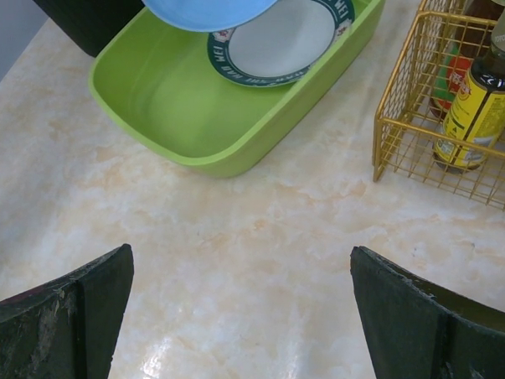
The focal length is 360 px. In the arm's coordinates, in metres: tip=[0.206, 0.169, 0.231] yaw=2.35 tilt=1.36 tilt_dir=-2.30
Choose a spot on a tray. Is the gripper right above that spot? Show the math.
Tray: at (209, 122)
Where the gripper would land: (310, 332)
Gap right in the picture: about -0.109 m
Gap up in the picture: about 0.267 m
Picture right, in the arm's axes = (cos(yaw), sin(yaw)) = (cos(2.35), sin(2.35)) = (-0.703, 0.711)
Picture up, in the arm's axes = (-sin(yaw), cos(yaw)) = (-0.711, -0.703)
Move = gap right * picture right + gap up * picture up = -0.109 * (-0.703, 0.711) + 0.267 * (-0.711, -0.703) = (-0.113, -0.265) m
Goal = tip + move = (0.206, 0.169) + (-0.113, -0.265) = (0.093, -0.096) m
Length of the move = sqrt((-0.113)^2 + (-0.265)^2) = 0.288 m
Lined up (within 0.02 m)? 0.288 >= 0.02, so no
